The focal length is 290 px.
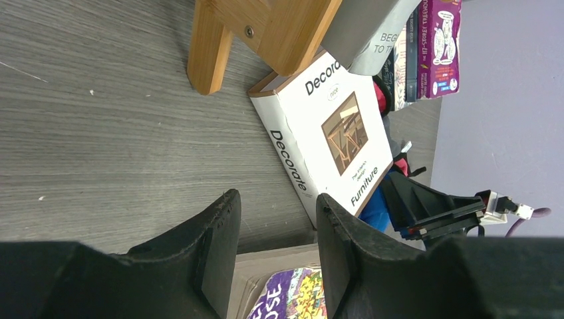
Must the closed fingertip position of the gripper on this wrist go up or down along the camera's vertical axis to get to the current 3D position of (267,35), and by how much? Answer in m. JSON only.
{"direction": "up", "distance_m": 0.088}

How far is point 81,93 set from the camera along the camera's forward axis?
0.184 metres

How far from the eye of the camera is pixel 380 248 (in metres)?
0.072

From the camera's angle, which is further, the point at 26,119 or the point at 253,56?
the point at 253,56

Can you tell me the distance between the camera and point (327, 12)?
13.6 centimetres

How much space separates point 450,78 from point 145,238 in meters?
0.584

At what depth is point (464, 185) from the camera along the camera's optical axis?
752 mm

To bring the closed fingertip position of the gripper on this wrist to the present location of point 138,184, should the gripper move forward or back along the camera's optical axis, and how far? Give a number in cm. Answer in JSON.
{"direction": "forward", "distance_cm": 6.8}

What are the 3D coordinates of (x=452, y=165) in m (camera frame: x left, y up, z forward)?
(-0.462, -0.012, 0.771)

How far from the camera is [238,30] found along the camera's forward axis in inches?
6.77

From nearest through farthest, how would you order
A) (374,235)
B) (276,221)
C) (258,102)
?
(374,235)
(258,102)
(276,221)

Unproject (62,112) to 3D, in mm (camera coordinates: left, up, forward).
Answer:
(137, 31, 178)

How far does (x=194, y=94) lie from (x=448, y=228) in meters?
0.376

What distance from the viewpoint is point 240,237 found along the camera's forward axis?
300mm

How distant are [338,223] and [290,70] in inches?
3.88

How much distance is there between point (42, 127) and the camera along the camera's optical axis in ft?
0.562

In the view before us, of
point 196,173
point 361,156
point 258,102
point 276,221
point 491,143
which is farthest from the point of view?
point 491,143

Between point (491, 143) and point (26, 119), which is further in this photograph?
point (491, 143)

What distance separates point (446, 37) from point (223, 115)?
46.2 cm

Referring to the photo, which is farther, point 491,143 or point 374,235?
point 491,143

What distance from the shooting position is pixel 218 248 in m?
0.093

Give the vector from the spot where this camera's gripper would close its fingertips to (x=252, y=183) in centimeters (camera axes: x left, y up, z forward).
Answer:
(2.8, -0.6, 15.4)

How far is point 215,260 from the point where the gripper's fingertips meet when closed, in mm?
63

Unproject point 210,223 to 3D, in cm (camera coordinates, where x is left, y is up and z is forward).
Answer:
(2.4, -2.1, 9.5)

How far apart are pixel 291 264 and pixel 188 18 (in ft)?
0.739

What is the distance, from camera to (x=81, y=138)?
0.187m

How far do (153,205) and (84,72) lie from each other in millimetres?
106
